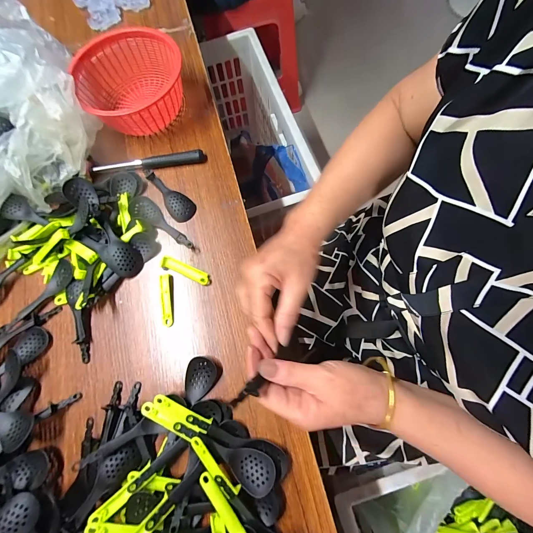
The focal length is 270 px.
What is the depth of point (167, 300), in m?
0.390
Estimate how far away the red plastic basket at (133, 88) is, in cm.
45.8
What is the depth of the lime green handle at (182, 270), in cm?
40.1
